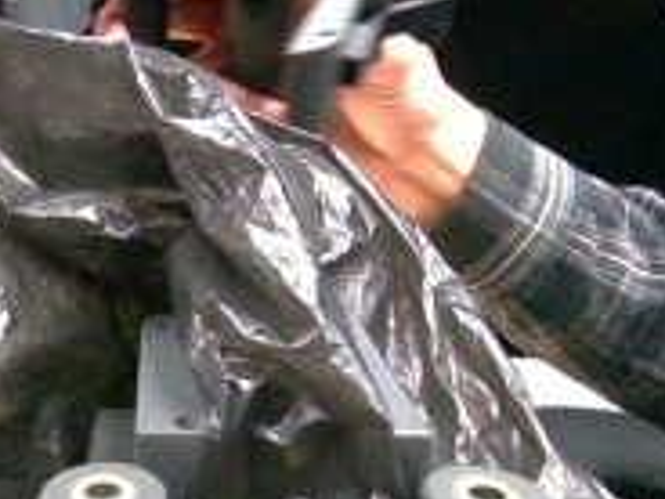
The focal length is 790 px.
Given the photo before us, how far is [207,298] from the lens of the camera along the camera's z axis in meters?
0.091

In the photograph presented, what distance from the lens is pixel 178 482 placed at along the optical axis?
80 millimetres

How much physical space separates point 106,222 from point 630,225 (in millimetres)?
326

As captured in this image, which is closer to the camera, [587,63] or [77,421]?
[77,421]

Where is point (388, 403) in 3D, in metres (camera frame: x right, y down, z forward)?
(0.006, 0.016, 0.084)

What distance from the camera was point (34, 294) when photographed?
110 millimetres

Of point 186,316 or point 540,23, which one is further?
point 540,23

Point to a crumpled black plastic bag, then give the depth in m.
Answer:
(5, 244), 0.112 m

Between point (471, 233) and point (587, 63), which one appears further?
point (587, 63)

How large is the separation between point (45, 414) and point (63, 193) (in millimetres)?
34

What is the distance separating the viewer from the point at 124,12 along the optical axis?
25.3cm

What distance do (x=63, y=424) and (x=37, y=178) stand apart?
0.039 metres

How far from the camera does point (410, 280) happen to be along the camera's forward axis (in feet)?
0.405

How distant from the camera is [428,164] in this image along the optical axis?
1.131ft

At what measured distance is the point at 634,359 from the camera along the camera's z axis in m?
0.402

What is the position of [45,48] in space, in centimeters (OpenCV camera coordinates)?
(-4.4, -3.1, 11.7)

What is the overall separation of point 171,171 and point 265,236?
0.074 feet

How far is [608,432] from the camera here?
523mm
